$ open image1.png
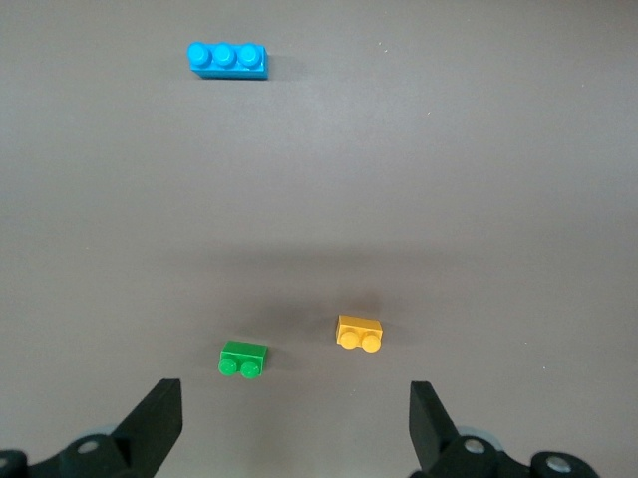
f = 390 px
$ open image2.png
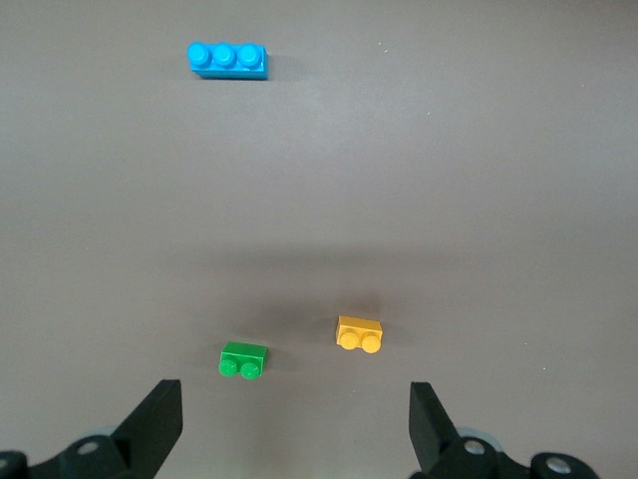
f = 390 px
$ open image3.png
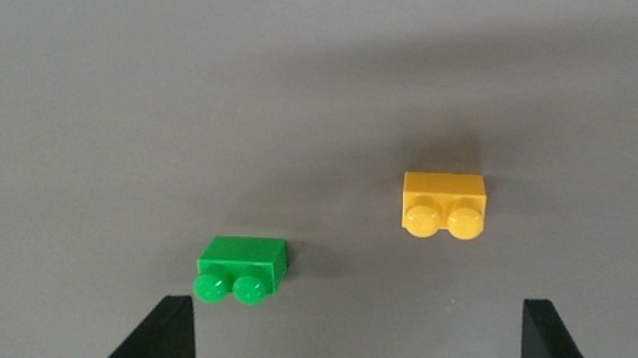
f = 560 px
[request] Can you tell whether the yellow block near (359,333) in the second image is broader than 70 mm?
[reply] no
